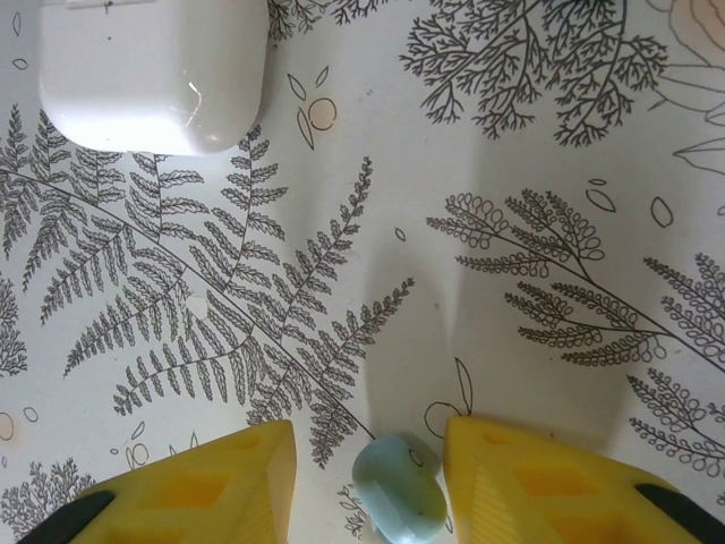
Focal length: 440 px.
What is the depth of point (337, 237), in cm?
10.1
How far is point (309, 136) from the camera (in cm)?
10.3
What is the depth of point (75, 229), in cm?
13.0
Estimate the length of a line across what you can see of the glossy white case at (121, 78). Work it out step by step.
Actual size ≈ 5.3 cm
Edges: (40, 78), (263, 78)
Size in pixels = 263 − 40 = 223 px
